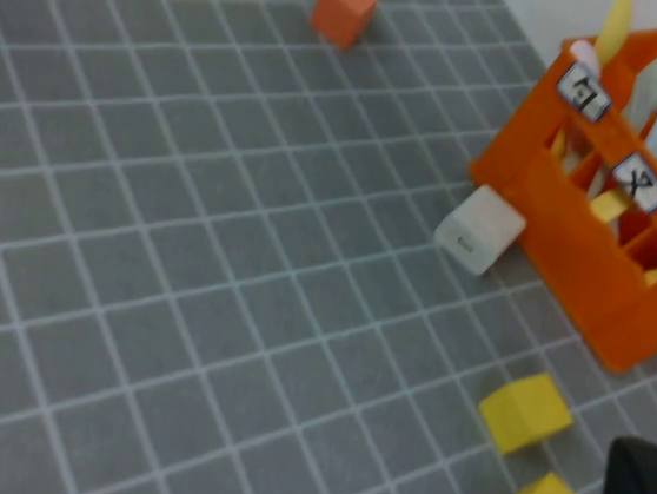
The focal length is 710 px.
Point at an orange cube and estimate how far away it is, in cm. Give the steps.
Pixel: (342, 20)
Edge pixels: (311, 24), (366, 24)
Span in pixels = 366 - 311 = 55 px
Actual span ~ 4.4 cm
Depth = focal length * actual span / span in pixels = 710 * 4.4 / 55 = 56.8 cm
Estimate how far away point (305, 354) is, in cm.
42.7
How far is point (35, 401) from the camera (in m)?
0.354
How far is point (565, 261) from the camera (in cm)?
52.1
